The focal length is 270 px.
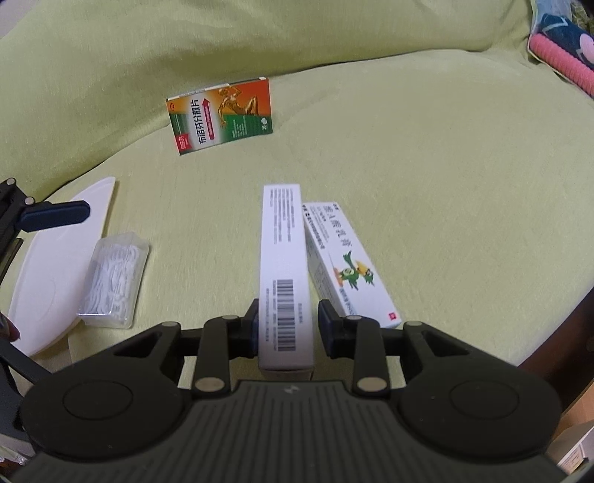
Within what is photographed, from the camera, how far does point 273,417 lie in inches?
1.85

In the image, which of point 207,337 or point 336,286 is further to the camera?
point 336,286

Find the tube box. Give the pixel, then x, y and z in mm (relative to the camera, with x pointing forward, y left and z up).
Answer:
(344,261), at (195, -39, -17)

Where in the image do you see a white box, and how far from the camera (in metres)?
(284, 274), 0.123 metres

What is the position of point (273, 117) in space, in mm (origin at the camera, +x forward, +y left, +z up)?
(397, 25, 183)

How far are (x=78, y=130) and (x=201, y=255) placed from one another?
452 mm

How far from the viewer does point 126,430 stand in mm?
37

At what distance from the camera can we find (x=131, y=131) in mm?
460

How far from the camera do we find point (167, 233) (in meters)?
0.260

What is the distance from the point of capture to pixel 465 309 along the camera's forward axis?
167 mm

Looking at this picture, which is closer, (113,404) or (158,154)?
(113,404)

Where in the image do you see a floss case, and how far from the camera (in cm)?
[113,279], 20.2 cm

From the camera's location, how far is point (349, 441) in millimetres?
41

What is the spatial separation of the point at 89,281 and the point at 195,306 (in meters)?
0.112

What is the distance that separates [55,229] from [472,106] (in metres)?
0.682

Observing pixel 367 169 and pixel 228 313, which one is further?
pixel 367 169

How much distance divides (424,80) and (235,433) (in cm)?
53.0

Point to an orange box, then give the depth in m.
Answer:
(223, 115), 0.350 m

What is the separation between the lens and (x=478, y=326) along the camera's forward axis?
0.517 ft

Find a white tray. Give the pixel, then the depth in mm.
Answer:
(55, 256), 285 mm

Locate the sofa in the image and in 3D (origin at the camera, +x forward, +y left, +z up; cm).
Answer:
(446, 166), at (25.1, -16.4, 7.5)

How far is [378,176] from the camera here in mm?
264

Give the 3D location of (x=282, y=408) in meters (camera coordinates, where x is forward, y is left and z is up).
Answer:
(0.050, 0.002, -0.036)
